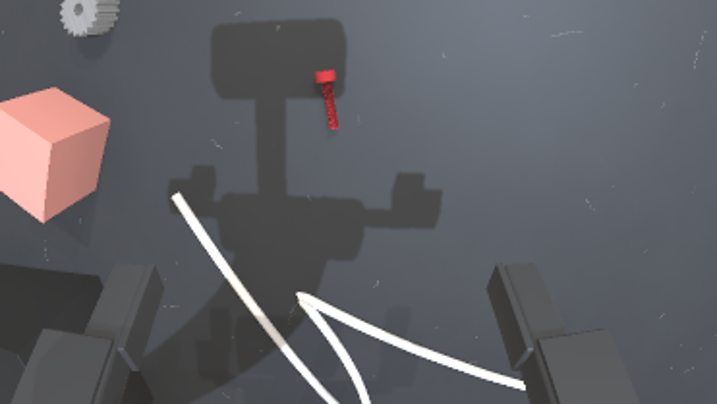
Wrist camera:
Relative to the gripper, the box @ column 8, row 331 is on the left.
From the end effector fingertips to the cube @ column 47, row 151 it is 16.3 centimetres.
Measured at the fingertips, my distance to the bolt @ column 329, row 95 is 10.8 centimetres.
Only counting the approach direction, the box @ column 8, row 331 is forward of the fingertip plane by 3.7 centimetres.
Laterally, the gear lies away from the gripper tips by 12.4 centimetres to the left.
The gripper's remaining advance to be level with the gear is 12.9 centimetres.
